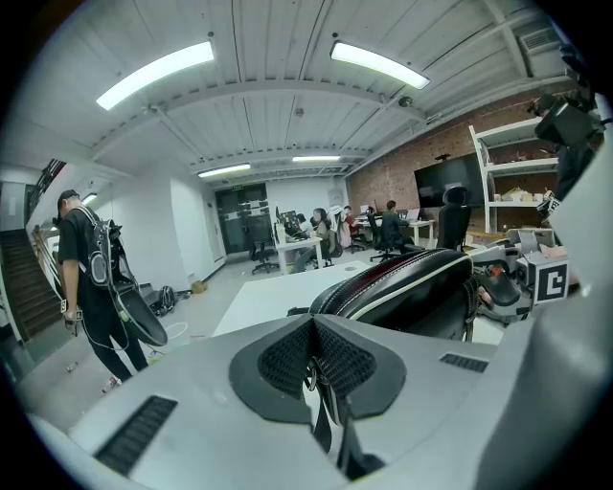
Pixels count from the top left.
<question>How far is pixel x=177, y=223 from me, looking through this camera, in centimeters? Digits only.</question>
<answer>224.0</answer>
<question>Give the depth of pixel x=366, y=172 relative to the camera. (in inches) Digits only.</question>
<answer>156.9</answer>
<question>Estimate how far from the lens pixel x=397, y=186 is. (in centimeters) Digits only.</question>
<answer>300.9</answer>
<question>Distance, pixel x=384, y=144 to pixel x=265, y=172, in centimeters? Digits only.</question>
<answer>345.0</answer>
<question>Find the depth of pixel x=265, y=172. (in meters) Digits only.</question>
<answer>4.036</answer>
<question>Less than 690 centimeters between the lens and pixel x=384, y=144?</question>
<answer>Yes.</answer>
